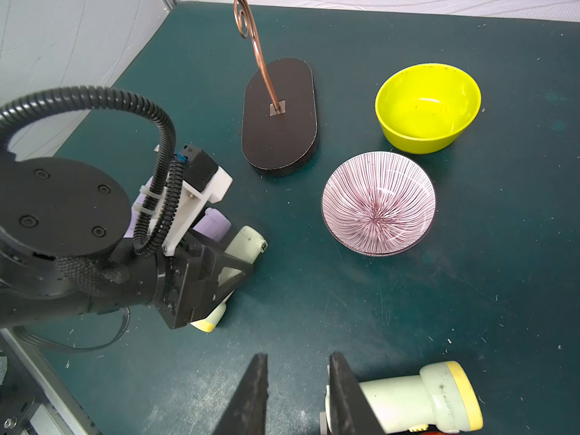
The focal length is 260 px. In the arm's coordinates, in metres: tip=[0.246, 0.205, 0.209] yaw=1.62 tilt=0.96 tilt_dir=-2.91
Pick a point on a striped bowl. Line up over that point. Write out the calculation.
Striped bowl: pixel (379, 198)
Going straight down, the gripper lands at: (343, 366)
Offset right in the picture ≈ 0.059 m
Offset up in the picture ≈ 0.170 m
Picture right, in the arm's axes = (cos(yaw), sin(yaw)) = (cos(1.62), sin(1.62)) = (-0.049, 0.999)
Picture up, in the arm's axes = (-sin(yaw), cos(yaw)) = (-0.999, -0.049)
Move = offset right * picture right + offset up * picture up = 0.059 * (-0.049, 0.999) + 0.170 * (-0.999, -0.049) = (-0.173, 0.051) m
Target = tip + move = (0.246, 0.205) + (-0.173, 0.051) = (0.073, 0.256) m
Length of the move = sqrt((-0.173)^2 + 0.051^2) = 0.180 m
Lined up before the move (within 0.02 m)? 0.180 >= 0.02, so no
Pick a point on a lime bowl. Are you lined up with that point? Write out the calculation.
Lime bowl: pixel (430, 97)
Going straight down, the gripper lands at: (343, 366)
Offset right in the picture ≈ 0.145 m
Offset up in the picture ≈ 0.308 m
Picture right, in the arm's axes = (cos(yaw), sin(yaw)) = (cos(1.62), sin(1.62)) = (-0.049, 0.999)
Picture up, in the arm's axes = (-sin(yaw), cos(yaw)) = (-0.999, -0.049)
Move = offset right * picture right + offset up * picture up = 0.145 * (-0.049, 0.999) + 0.308 * (-0.999, -0.049) = (-0.315, 0.130) m
Target = tip + move = (0.246, 0.205) + (-0.315, 0.130) = (-0.069, 0.335) m
Length of the move = sqrt((-0.315)^2 + 0.130^2) = 0.341 m
Lined up (within 0.02 m)? 0.341 >= 0.02, so no
